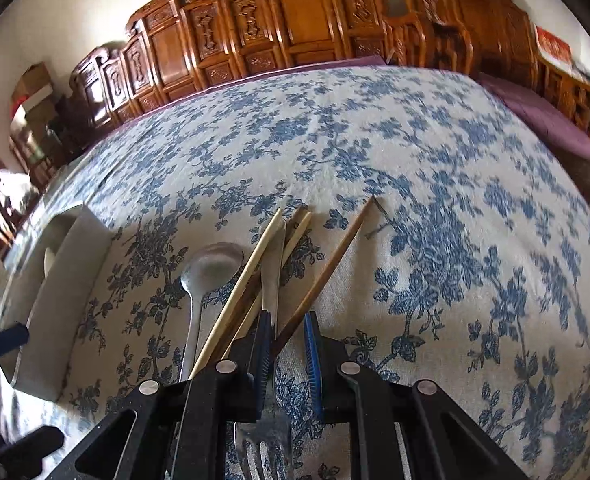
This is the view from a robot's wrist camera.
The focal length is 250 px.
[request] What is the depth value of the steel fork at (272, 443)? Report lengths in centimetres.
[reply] about 9.1 cm
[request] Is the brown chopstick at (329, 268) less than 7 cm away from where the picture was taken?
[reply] nope
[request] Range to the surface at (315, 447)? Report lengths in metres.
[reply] about 0.087 m
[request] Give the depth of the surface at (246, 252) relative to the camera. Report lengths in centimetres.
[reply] about 16.9 cm
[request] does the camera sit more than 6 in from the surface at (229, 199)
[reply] yep
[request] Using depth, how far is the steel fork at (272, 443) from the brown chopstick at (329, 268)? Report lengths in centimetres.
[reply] about 10.3 cm
